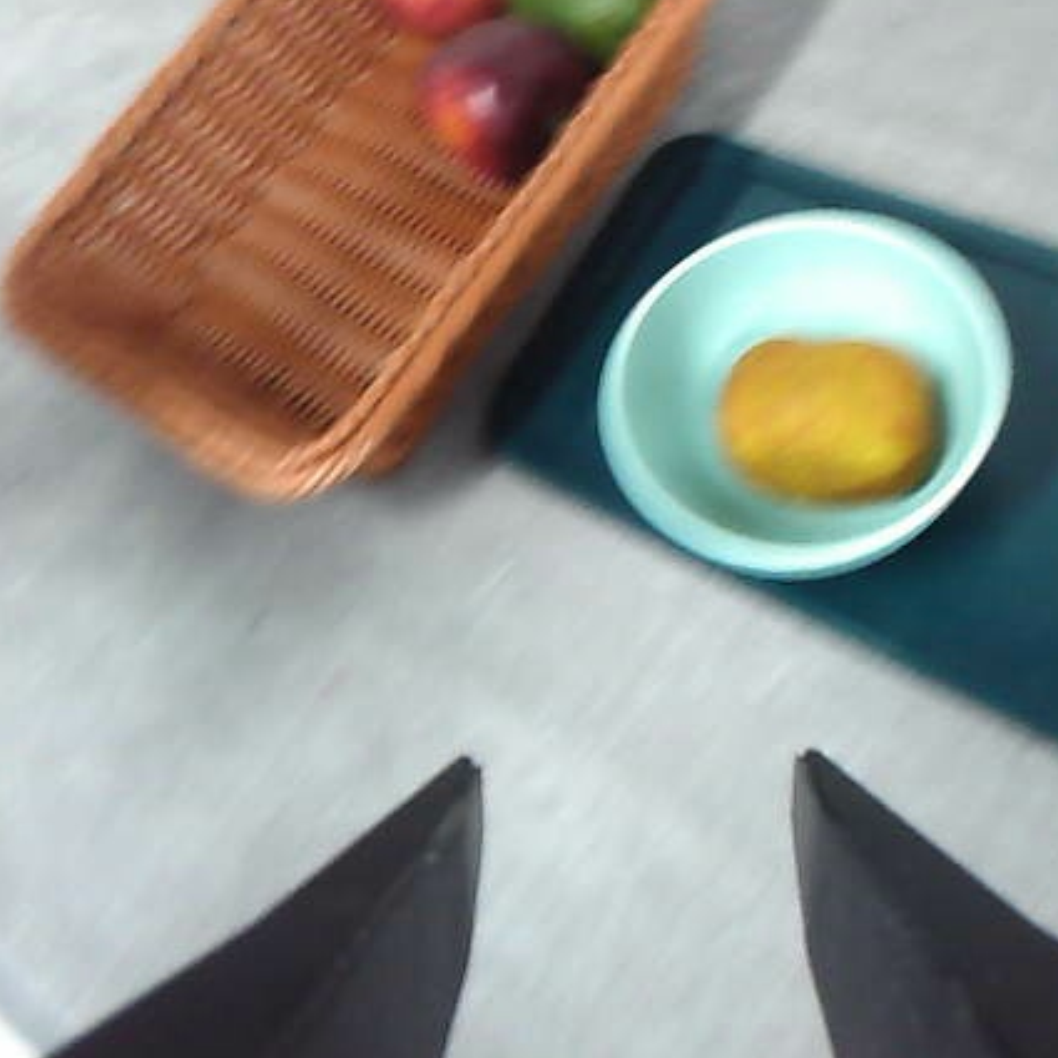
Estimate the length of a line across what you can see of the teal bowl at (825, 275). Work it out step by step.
Actual size ≈ 12.3 cm
Edges: (662, 535), (947, 250)
Size in pixels = sqrt((947 - 662)^2 + (535 - 250)^2) = 403 px
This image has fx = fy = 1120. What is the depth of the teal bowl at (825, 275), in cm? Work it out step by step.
Depth = focal length * actual size / size in pixels = 1120 * 12.3 / 403 = 34.2 cm
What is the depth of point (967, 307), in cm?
33.6
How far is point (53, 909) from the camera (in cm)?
40.1
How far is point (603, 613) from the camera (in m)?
0.393
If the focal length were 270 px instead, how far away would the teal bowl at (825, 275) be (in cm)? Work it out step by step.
Depth = focal length * actual size / size in pixels = 270 * 12.3 / 403 = 8.2 cm
